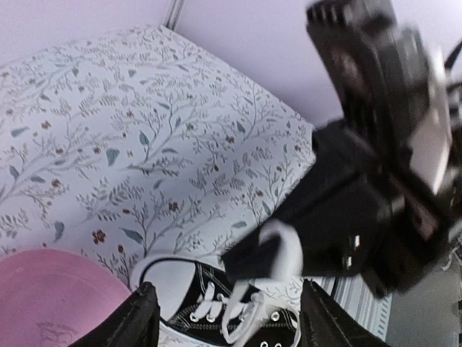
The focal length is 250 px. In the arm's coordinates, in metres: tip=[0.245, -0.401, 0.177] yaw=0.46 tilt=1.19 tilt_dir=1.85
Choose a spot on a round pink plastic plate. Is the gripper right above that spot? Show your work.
Round pink plastic plate: pixel (56, 294)
Spot straight below the gripper: (166, 319)
Error right in the image ≈ -0.112 m
Error up in the image ≈ 0.003 m
Image right, in the arm's axes = (cos(yaw), sin(yaw)) = (cos(0.46), sin(0.46)) = (0.896, 0.444)
Image up, in the arm's axes = (-sin(yaw), cos(yaw)) = (-0.444, 0.896)
Move = error right · image right + error up · image up = -0.112 · (0.896, 0.444) + 0.003 · (-0.444, 0.896) = (-0.102, -0.047) m
Goal = tip + move = (0.245, -0.401) + (-0.102, -0.047) = (0.143, -0.448) m
Distance to move = √((-0.102)² + (-0.047)²) = 0.112 m
Lined up (within 0.02 m)? 0.112 ≥ 0.02, so no
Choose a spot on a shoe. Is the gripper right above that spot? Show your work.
Shoe: pixel (203, 309)
Spot straight below the gripper: (166, 319)
Error right in the image ≈ 0.033 m
Error up in the image ≈ 0.014 m
Image right, in the arm's axes = (cos(yaw), sin(yaw)) = (cos(0.46), sin(0.46)) = (0.896, 0.444)
Image up, in the arm's axes = (-sin(yaw), cos(yaw)) = (-0.444, 0.896)
Move = error right · image right + error up · image up = 0.033 · (0.896, 0.444) + 0.014 · (-0.444, 0.896) = (0.023, 0.027) m
Goal = tip + move = (0.245, -0.401) + (0.023, 0.027) = (0.268, -0.374) m
Distance to move = √(0.023² + 0.027²) = 0.035 m
Lined up (within 0.02 m)? 0.035 ≥ 0.02, so no
